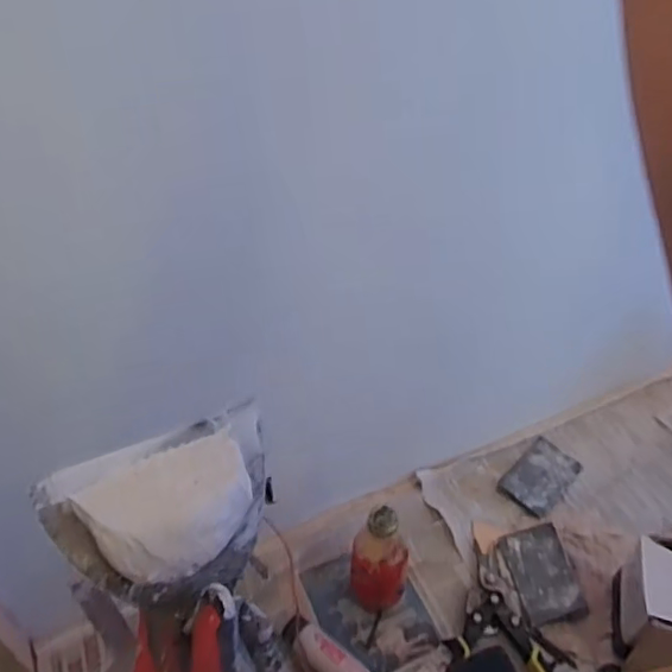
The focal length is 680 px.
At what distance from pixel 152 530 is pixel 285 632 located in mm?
417

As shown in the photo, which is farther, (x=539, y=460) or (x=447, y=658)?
(x=539, y=460)

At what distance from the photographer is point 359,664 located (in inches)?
28.33

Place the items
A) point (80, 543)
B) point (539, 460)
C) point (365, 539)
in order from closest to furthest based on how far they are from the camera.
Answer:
point (80, 543)
point (365, 539)
point (539, 460)

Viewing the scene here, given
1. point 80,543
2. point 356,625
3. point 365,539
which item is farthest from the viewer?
point 356,625

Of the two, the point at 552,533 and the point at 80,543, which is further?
the point at 552,533

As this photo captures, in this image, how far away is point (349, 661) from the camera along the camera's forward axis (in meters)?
0.720

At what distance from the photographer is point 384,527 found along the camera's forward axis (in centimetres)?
66.7

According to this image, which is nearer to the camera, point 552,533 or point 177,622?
point 177,622

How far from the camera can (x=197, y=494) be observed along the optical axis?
401 millimetres

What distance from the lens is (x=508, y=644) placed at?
754 mm

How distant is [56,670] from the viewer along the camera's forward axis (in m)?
0.726

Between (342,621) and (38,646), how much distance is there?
1.111 ft

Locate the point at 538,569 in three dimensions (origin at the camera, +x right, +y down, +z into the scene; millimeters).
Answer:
(241, 278, 805)

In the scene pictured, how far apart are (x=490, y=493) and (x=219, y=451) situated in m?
0.567

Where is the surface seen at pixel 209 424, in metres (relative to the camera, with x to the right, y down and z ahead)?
(-0.084, 0.059, 0.448)

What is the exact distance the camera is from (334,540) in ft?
2.767

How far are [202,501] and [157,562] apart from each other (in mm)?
41

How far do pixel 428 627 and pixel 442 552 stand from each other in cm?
9.3

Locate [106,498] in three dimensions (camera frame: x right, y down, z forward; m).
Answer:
(-0.135, 0.095, 0.397)

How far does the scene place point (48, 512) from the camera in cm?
37.8

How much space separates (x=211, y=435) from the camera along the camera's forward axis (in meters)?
0.444

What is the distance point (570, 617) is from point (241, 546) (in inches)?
19.92
